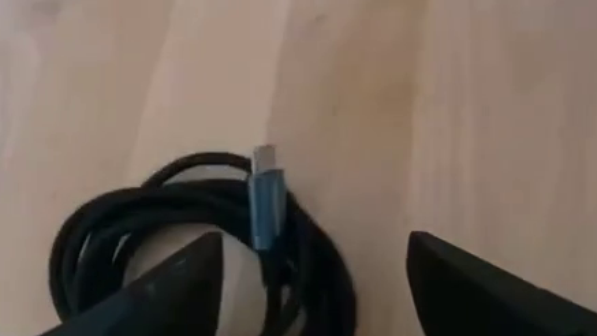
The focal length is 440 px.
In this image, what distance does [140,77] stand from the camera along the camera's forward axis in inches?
6.42

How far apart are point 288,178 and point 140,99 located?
0.064m

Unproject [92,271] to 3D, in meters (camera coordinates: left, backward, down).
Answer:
(0.062, -0.128, 0.031)

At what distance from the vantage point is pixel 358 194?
14.4 cm

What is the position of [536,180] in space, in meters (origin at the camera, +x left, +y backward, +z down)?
(-0.073, -0.140, 0.004)

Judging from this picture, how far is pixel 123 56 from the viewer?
6.54 inches

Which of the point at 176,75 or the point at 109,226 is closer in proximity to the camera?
the point at 109,226

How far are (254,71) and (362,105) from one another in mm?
40

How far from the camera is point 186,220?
0.137 metres

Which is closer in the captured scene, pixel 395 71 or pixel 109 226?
pixel 109 226

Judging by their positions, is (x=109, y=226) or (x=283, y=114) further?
(x=283, y=114)

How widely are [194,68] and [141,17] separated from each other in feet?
0.109

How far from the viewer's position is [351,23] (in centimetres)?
16.1

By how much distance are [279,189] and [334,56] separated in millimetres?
55

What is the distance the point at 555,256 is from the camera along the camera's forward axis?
134 mm

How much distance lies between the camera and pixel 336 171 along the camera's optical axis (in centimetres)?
14.6

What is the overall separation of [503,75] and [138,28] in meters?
0.133

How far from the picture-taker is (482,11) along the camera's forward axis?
157 mm

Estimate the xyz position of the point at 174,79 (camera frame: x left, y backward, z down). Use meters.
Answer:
(0.046, -0.161, -0.032)

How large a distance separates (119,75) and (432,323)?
0.137m

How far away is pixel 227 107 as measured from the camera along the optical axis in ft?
0.513
